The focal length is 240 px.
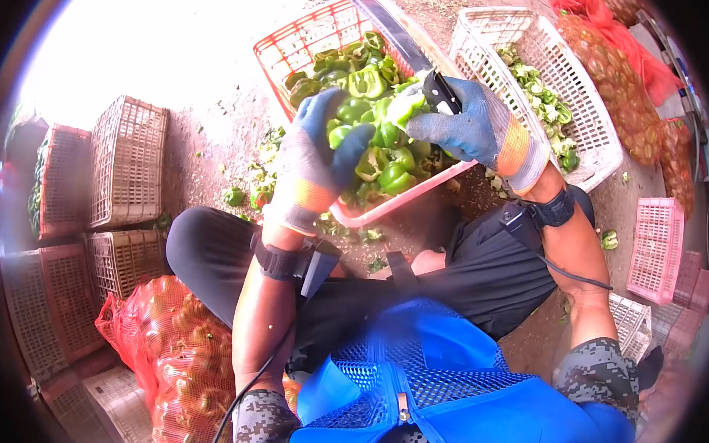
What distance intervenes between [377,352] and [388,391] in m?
0.10

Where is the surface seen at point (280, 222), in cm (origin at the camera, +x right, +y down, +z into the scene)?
(-7.6, 0.0, 24.0)

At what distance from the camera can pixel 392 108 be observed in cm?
21.7

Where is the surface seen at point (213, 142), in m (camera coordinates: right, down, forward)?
(-0.507, -0.288, 0.729)

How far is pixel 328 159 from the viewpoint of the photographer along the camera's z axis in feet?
0.76

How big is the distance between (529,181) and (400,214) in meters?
0.50

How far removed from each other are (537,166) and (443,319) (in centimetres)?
27.2

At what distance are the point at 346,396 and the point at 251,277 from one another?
0.19 meters

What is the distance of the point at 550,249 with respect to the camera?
23.5 cm

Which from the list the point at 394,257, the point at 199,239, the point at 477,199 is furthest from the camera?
the point at 477,199

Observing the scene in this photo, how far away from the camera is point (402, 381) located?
0.24 meters

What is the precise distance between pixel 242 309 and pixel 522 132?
36.7 centimetres

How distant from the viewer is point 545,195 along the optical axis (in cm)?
19.2

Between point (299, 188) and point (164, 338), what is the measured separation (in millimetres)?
640

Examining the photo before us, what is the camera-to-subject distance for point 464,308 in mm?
336

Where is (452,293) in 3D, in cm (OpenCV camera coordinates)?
(14.6, 10.7, 32.8)

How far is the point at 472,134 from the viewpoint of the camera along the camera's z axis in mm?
182

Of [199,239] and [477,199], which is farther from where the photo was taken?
[477,199]

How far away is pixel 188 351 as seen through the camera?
481 millimetres

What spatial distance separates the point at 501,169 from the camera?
194mm

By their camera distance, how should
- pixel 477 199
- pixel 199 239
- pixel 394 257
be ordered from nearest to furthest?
pixel 199 239 → pixel 394 257 → pixel 477 199

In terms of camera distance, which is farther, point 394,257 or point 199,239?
point 394,257
